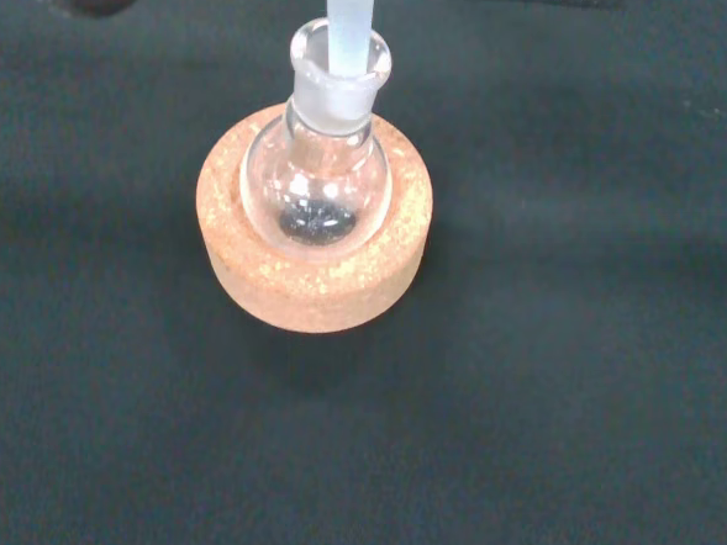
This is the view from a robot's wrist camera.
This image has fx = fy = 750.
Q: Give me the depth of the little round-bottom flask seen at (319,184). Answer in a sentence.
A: The little round-bottom flask seen at (319,184) appears at a camera distance of 236 mm.
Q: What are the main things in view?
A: Glass flask, cork ring, pale rod-like object, dark surface
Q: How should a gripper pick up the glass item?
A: Gently, by the neck, without squeezing hard
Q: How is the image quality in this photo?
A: Slightly soft and grainy, with bright glare
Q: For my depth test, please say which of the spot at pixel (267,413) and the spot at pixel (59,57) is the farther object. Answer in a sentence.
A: Seen from the camera, of the spot at pixel (267,413) and the spot at pixel (59,57) the further one is the spot at pixel (59,57).
